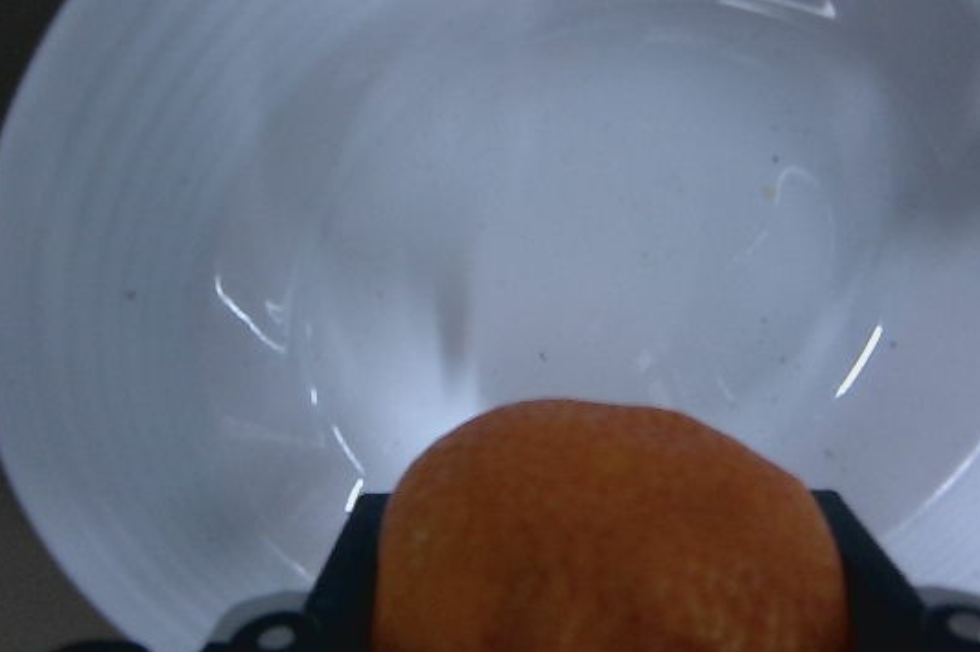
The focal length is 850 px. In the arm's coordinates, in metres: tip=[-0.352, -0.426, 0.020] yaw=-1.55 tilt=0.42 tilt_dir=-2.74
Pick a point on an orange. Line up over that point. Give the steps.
Orange: pixel (562, 529)
Spot straight below the gripper: (562, 437)
Gap right in the picture ≈ -0.013 m
Gap up in the picture ≈ 0.039 m (measured parallel to the ground, though from here the point appears below the landing spot)
Picture right, in the arm's axes = (cos(yaw), sin(yaw)) = (cos(-1.55), sin(-1.55)) = (0.021, -1.000)
Picture up, in the arm's axes = (-sin(yaw), cos(yaw)) = (1.000, 0.021)
Move = gap right · picture right + gap up · picture up = -0.013 · (0.021, -1.000) + 0.039 · (1.000, 0.021) = (0.039, 0.014) m
Target = tip + move = (-0.352, -0.426) + (0.039, 0.014) = (-0.313, -0.412) m
Distance to move = √(0.039² + 0.014²) = 0.041 m
Lined up before the move (within 0.02 m)? 0.041 ≥ 0.02, so no
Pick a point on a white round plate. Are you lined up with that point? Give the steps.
White round plate: pixel (468, 96)
Spot straight below the gripper: (562, 437)
Gap right in the picture ≈ -0.018 m
Gap up in the picture ≈ 0.079 m
Picture right, in the arm's axes = (cos(yaw), sin(yaw)) = (cos(-1.55), sin(-1.55)) = (0.021, -1.000)
Picture up, in the arm's axes = (-sin(yaw), cos(yaw)) = (1.000, 0.021)
Move = gap right · picture right + gap up · picture up = -0.018 · (0.021, -1.000) + 0.079 · (1.000, 0.021) = (0.079, 0.020) m
Target = tip + move = (-0.352, -0.426) + (0.079, 0.020) = (-0.273, -0.406) m
Distance to move = √(0.079² + 0.020²) = 0.081 m
Lined up (within 0.02 m)? 0.081 ≥ 0.02, so no
